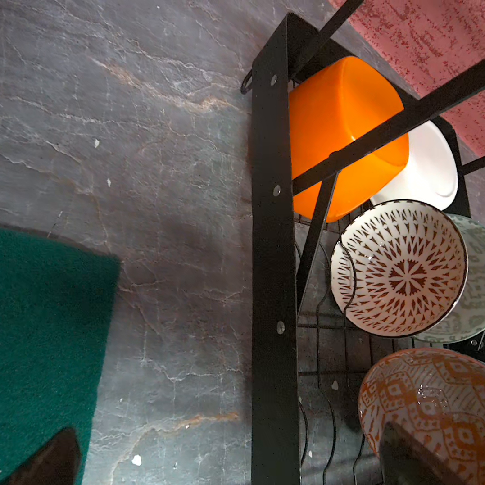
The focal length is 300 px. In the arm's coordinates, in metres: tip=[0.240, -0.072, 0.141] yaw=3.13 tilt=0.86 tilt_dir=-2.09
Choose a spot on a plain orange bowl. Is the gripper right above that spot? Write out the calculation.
Plain orange bowl: at (348, 98)
Spot straight below the gripper: (128, 395)
Gap right in the picture ≈ 0.116 m
Gap up in the picture ≈ 0.190 m
Picture right, in the arm's axes = (cos(yaw), sin(yaw)) = (cos(3.13), sin(3.13)) = (-1.000, 0.012)
Picture up, in the arm's axes = (-sin(yaw), cos(yaw)) = (-0.012, -1.000)
Move = gap right × picture right + gap up × picture up = 0.116 × (-1.000, 0.012) + 0.190 × (-0.012, -1.000) = (-0.118, -0.189) m
Goal = tip + move = (0.240, -0.072) + (-0.118, -0.189) = (0.122, -0.261) m
Distance to move = √((-0.118)² + (-0.189)²) = 0.223 m
Lined up (within 0.02 m)? 0.223 ≥ 0.02, so no
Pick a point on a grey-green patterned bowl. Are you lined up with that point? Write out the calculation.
Grey-green patterned bowl: at (477, 308)
Spot straight below the gripper: (128, 395)
Gap right in the picture ≈ 0.294 m
Gap up in the picture ≈ 0.061 m
Picture right, in the arm's axes = (cos(yaw), sin(yaw)) = (cos(3.13), sin(3.13)) = (-1.000, 0.012)
Picture up, in the arm's axes = (-sin(yaw), cos(yaw)) = (-0.012, -1.000)
Move = gap right × picture right + gap up × picture up = 0.294 × (-1.000, 0.012) + 0.061 × (-0.012, -1.000) = (-0.295, -0.057) m
Goal = tip + move = (0.240, -0.072) + (-0.295, -0.057) = (-0.055, -0.129) m
Distance to move = √((-0.295)² + (-0.057)²) = 0.300 m
Lined up (within 0.02 m)? 0.300 ≥ 0.02, so no
